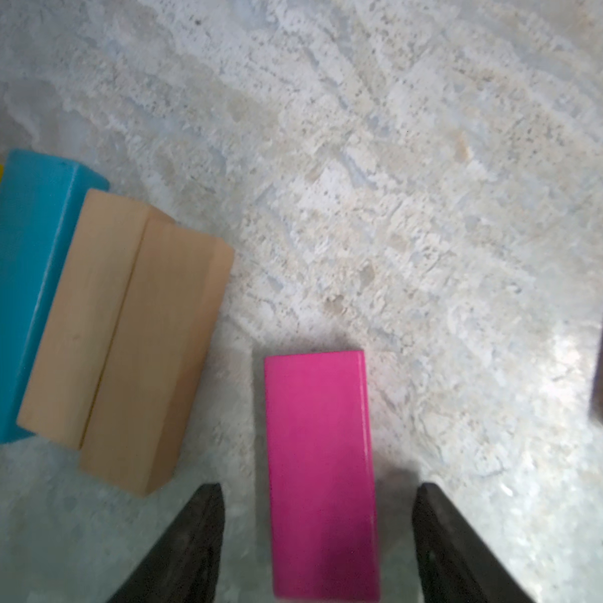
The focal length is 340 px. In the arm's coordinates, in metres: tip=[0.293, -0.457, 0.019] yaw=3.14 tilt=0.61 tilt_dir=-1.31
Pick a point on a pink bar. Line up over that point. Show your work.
Pink bar: pixel (320, 449)
Going straight down, the gripper lands at: (315, 498)
Error right in the picture ≈ 0.003 m
Error up in the picture ≈ 0.014 m
Picture right, in the arm's axes = (cos(yaw), sin(yaw)) = (cos(3.14), sin(3.14)) = (-1.000, 0.002)
Picture up, in the arm's axes = (-sin(yaw), cos(yaw)) = (-0.002, -1.000)
Move = error right * picture right + error up * picture up = 0.003 * (-1.000, 0.002) + 0.014 * (-0.002, -1.000) = (-0.003, -0.014) m
Target = tip + move = (0.293, -0.457) + (-0.003, -0.014) = (0.290, -0.471) m
Distance to move = sqrt((-0.003)^2 + (-0.014)^2) = 0.014 m
Lined up to begin with (within 0.02 m)? 0.014 < 0.02, so yes
